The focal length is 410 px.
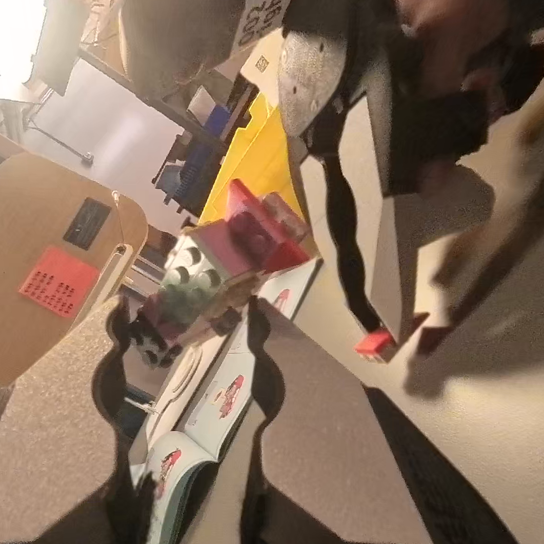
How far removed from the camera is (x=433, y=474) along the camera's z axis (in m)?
0.076

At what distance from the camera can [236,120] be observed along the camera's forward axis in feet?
7.954

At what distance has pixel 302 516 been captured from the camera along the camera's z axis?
63mm

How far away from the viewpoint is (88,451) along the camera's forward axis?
2.65 inches

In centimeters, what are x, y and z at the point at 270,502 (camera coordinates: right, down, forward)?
(0.0, 3.9, 6.6)

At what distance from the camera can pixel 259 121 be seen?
0.609 meters

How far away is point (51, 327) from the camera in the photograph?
1.587ft

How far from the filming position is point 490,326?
0.605 ft

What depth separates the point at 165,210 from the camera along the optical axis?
493.2cm

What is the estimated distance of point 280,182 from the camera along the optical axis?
1.442 feet

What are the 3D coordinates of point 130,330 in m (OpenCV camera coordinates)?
(-0.045, 0.019, 0.123)

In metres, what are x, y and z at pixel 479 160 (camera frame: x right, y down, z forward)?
(0.109, -0.057, 0.272)
